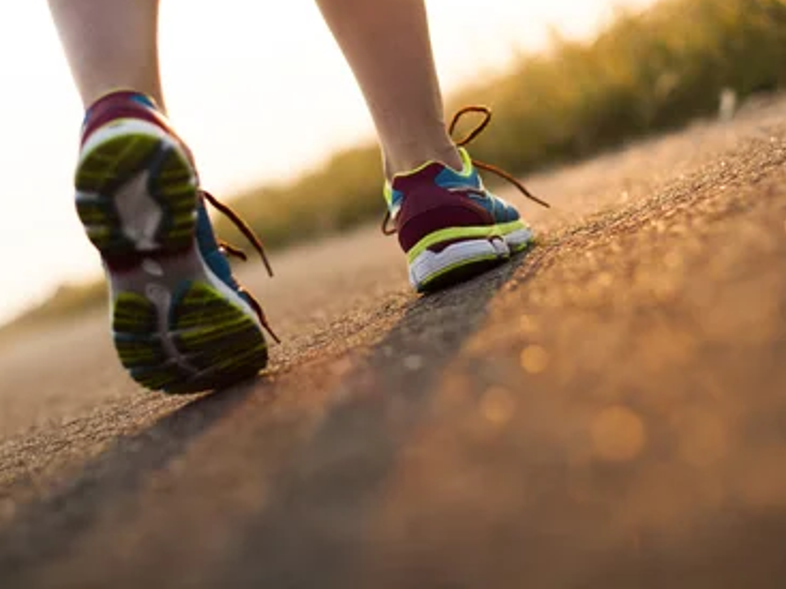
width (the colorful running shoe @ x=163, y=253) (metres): 0.098
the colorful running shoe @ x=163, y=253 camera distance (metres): 0.947
